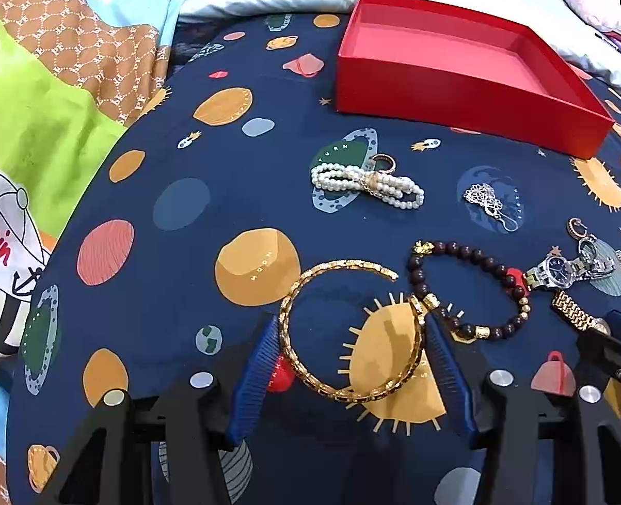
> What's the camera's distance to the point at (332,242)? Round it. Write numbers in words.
Seventeen centimetres
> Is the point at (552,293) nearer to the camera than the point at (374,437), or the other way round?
The point at (374,437)
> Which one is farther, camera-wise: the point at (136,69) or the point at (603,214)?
The point at (136,69)
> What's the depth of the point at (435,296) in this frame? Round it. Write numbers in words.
Fifteen centimetres
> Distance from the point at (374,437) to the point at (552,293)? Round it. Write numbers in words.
Thirteen centimetres
